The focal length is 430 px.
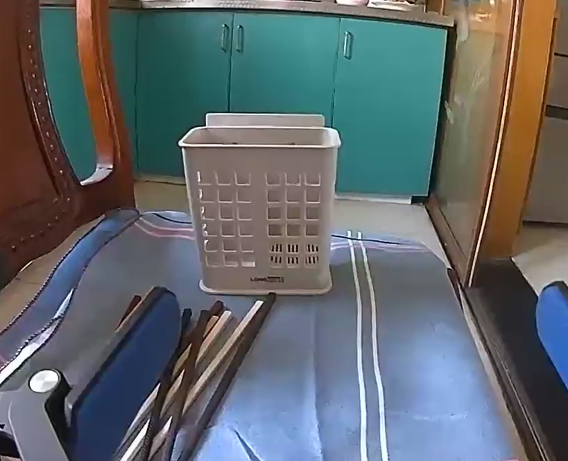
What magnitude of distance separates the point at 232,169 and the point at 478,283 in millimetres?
1068

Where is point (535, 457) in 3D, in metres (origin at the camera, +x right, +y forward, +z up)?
(0.449, 0.639, -0.463)

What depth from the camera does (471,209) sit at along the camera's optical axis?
1.168 meters

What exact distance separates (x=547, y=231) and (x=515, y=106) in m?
0.766

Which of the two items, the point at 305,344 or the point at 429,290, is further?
the point at 429,290

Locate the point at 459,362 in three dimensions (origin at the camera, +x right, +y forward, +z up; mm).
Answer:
(134, 311, -109)

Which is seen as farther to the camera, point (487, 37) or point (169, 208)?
point (169, 208)

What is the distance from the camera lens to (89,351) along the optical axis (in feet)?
1.107

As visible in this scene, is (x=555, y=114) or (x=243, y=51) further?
(x=243, y=51)

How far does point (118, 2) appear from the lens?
53.86 inches

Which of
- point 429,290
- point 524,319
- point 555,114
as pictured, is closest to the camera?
point 429,290

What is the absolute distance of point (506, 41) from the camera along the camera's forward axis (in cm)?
90.8

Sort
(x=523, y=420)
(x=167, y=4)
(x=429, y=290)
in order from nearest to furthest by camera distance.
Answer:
(x=429, y=290) < (x=523, y=420) < (x=167, y=4)

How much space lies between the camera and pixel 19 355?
312 mm

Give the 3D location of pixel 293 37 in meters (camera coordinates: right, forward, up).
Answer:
(0.020, 1.505, 0.722)

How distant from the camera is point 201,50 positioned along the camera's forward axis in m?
1.575

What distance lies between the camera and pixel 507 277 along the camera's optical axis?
4.013 ft

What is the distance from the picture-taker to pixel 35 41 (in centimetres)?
33.0

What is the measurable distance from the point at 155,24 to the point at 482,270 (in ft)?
5.059

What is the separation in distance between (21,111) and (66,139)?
41.31 inches

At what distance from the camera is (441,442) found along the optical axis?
249 mm

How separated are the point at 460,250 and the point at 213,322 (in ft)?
3.455

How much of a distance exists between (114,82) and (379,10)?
4.197ft
